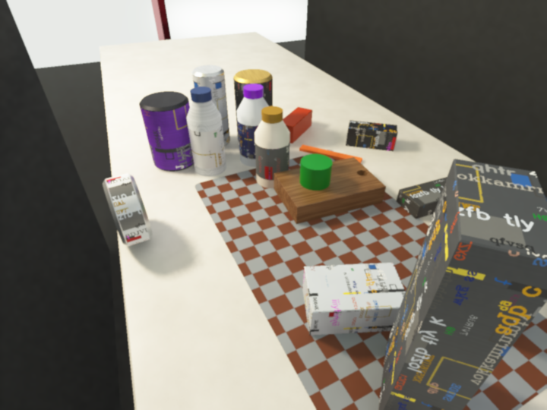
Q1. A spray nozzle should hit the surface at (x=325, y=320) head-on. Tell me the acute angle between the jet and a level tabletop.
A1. 0°

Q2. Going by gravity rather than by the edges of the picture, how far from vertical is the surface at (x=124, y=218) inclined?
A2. 24°

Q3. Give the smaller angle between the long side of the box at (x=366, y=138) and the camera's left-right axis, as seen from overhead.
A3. 15°

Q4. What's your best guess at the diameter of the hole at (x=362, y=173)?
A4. 0.6 inches

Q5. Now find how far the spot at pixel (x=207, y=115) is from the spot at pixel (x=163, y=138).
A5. 3.2 inches

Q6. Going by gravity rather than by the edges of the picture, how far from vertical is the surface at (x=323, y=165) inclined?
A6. 89°

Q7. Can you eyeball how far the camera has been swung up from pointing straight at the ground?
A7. 52°

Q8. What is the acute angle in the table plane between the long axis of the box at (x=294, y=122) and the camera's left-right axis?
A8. 61°

